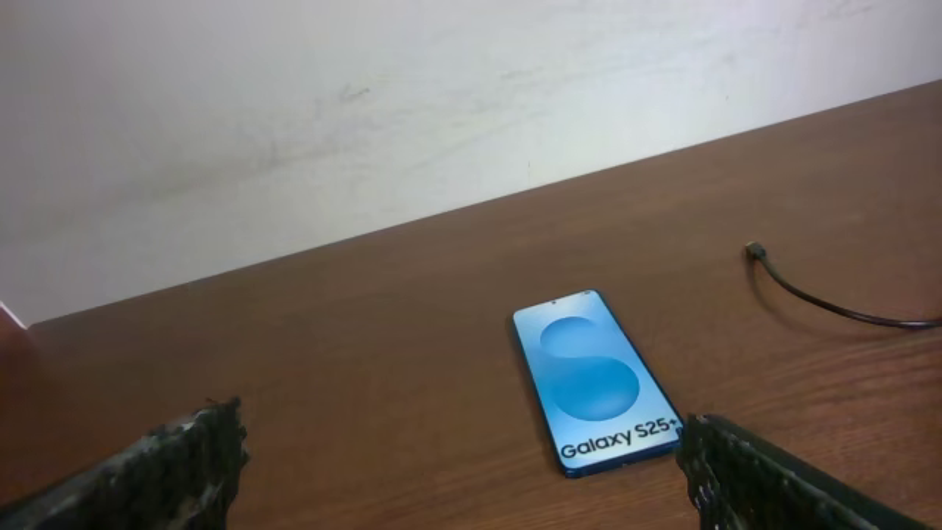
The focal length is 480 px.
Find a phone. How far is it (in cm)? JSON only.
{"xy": [613, 420], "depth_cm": 29.3}
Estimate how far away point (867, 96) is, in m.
0.627
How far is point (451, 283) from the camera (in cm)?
48.9
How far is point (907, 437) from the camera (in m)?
0.245
